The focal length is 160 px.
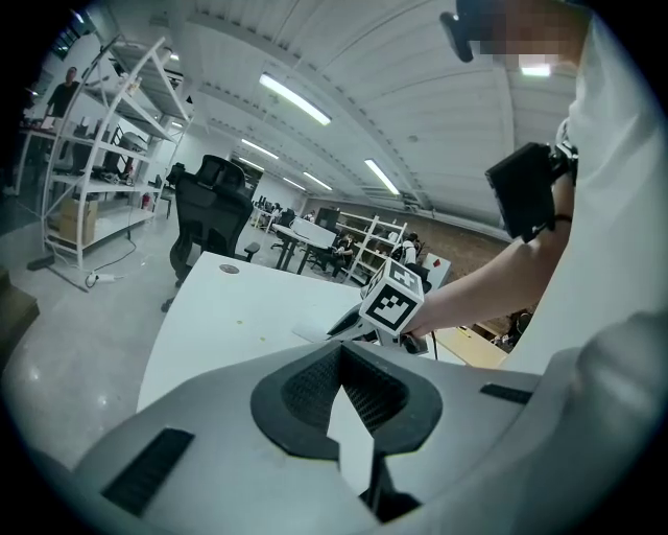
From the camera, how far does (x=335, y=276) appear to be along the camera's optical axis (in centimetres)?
344.4

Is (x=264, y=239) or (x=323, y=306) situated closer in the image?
(x=323, y=306)

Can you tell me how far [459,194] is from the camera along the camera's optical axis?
2.614 meters

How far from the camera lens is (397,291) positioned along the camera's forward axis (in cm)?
19.0

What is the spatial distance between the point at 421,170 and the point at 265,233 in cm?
503.3

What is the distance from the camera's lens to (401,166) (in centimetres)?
267.6

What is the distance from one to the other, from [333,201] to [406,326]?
6.112 metres

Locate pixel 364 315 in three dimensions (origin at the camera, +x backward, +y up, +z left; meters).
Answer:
(-0.206, -0.068, -0.036)

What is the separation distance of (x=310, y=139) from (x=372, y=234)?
2.956 m

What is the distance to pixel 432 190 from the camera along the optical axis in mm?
3066

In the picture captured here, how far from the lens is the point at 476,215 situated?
286.5 centimetres

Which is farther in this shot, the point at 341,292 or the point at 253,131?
the point at 253,131

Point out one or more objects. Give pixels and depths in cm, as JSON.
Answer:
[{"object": "tissue", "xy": [313, 331], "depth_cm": 33.3}]

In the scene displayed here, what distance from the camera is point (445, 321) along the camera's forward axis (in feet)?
0.663

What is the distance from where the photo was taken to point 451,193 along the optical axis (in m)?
2.757

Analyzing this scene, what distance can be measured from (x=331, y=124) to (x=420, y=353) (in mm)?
3583

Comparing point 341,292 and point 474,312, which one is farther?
point 341,292

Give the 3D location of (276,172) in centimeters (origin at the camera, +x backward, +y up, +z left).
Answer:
(-519.5, 344.5, 230.8)
